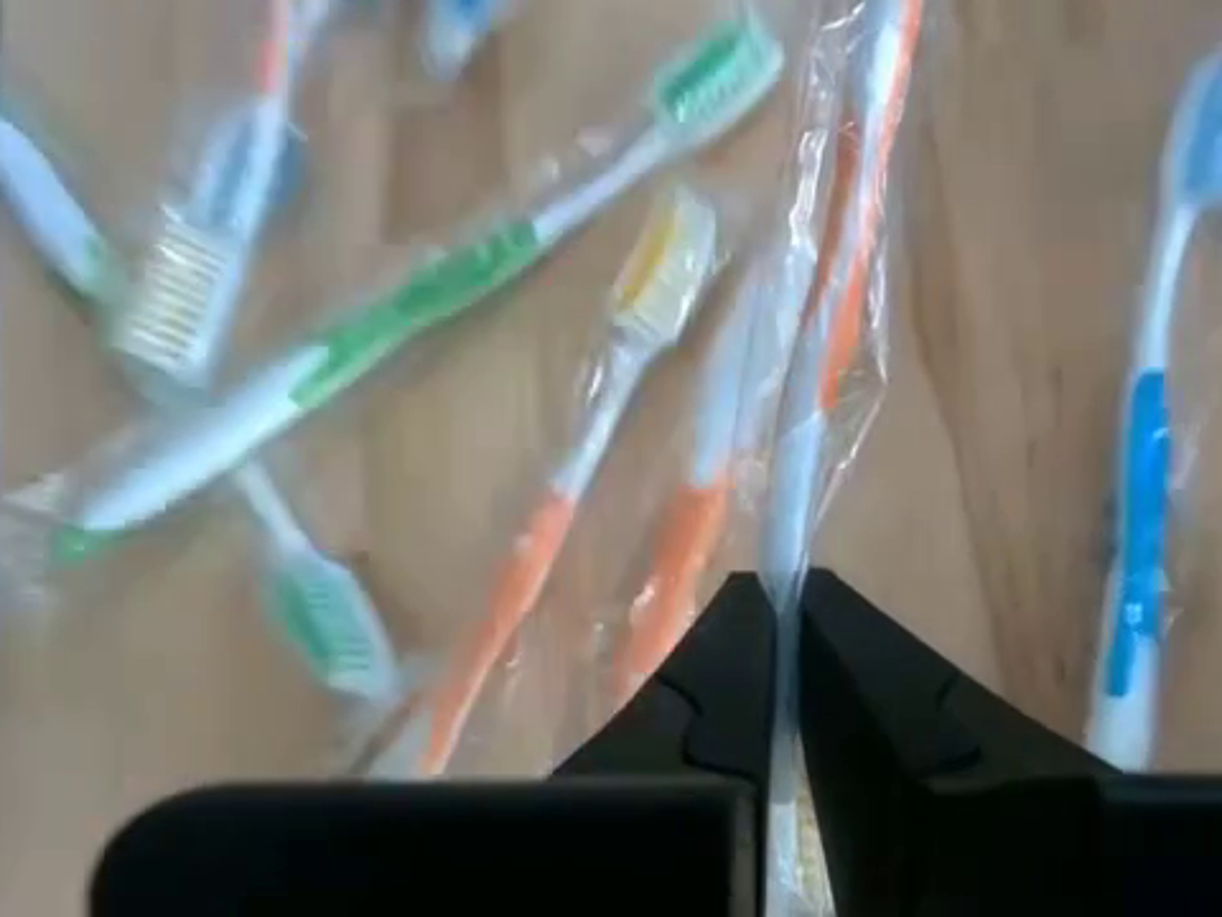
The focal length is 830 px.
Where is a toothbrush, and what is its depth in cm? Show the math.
Location: (714, 85)
Edges: (73, 554), (774, 41)
Size in pixels = sqrt((774 - 73)^2 + (554 - 41)^2) = 869 px
True size ≈ 18.8 cm
Depth = focal length * true size / size in pixels = 830 * 18.8 / 869 = 18.0 cm
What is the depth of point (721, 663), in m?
0.076
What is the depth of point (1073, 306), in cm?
16.7
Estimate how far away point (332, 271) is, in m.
0.185
